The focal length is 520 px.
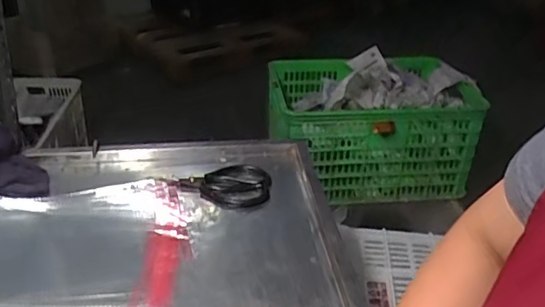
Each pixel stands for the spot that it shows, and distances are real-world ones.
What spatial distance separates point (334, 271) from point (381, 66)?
1145mm

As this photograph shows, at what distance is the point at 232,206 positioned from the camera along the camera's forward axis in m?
0.738

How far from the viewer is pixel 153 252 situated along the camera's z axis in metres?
0.660

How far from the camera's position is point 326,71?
174.6 cm

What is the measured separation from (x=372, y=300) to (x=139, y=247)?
0.436m

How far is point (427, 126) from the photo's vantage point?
1.457 metres

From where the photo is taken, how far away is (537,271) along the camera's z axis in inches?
9.83

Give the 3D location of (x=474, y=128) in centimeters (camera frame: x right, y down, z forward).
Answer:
(57.5, -7.1, 148.8)

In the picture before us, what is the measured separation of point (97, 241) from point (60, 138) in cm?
144.4

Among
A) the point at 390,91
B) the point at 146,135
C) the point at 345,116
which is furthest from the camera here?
the point at 146,135

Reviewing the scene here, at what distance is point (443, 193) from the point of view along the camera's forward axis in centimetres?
159.3

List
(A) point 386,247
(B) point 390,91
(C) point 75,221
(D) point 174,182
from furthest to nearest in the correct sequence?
(B) point 390,91
(A) point 386,247
(D) point 174,182
(C) point 75,221

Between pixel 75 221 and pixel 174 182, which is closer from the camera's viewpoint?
pixel 75 221

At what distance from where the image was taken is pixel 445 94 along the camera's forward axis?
157.2cm

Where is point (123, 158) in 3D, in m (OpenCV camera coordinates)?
(-0.236, 0.008, 0.828)

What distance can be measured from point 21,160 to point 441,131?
1.100 metres

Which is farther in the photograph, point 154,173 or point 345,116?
point 345,116

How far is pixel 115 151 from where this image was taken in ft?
2.703

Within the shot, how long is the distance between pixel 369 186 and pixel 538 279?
4.288 feet

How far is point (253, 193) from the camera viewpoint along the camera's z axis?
757 mm

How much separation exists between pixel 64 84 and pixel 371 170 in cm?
120.9

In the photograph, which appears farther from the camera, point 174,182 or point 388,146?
point 388,146

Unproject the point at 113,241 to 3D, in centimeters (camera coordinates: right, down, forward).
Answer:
(-20.5, 11.4, 67.6)
